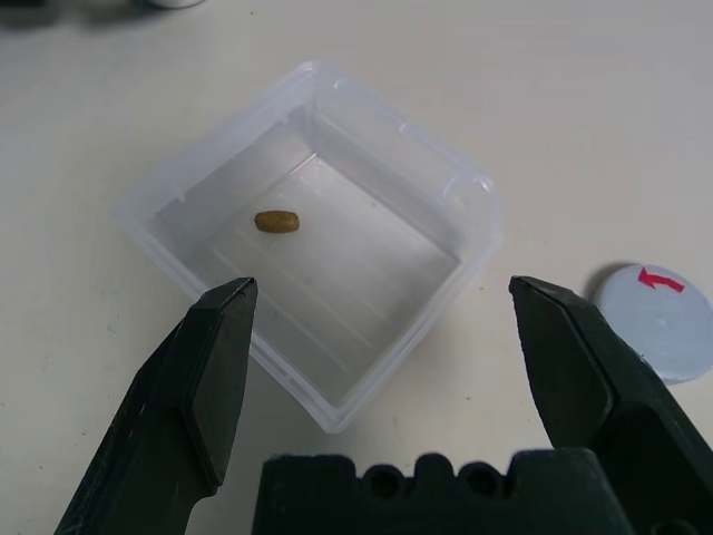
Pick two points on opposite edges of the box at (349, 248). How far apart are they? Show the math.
Real size ~ 12.3 cm
Endpoints: (224, 124), (429, 328)
Apparent size = sqrt((429 - 224)**2 + (328 - 124)**2) = 289 px
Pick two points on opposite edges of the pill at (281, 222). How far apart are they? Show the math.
Real size ~ 2.0 cm
Endpoints: (254, 222), (299, 222)
Apparent size = 299 - 254 = 45 px
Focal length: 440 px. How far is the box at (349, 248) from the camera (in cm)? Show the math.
Depth = focal length * real size / apparent size = 440 * 12.3 / 289 = 18.7 cm
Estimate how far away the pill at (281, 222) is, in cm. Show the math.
Depth = focal length * real size / apparent size = 440 * 2.0 / 45 = 19.6 cm
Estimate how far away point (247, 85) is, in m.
0.248
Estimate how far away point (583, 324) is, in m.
0.092
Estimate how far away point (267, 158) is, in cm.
21.2
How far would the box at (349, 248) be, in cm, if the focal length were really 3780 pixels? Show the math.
Depth = focal length * real size / apparent size = 3780 * 12.3 / 289 = 160.9 cm
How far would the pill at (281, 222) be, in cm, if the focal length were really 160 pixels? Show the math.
Depth = focal length * real size / apparent size = 160 * 2.0 / 45 = 7.1 cm
